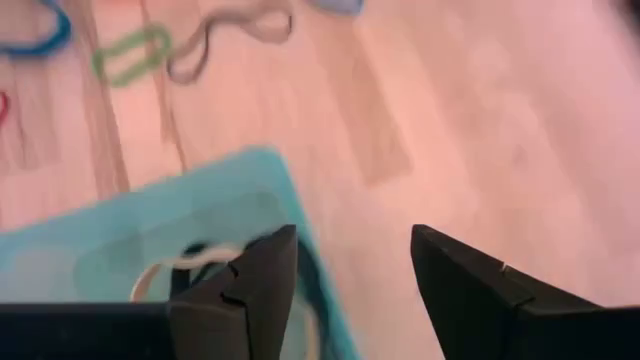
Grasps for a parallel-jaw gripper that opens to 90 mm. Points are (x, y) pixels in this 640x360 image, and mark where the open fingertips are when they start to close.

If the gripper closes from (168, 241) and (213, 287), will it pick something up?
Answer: Yes

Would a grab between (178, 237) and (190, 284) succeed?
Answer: Yes

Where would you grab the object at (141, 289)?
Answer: [[179, 235], [196, 285]]

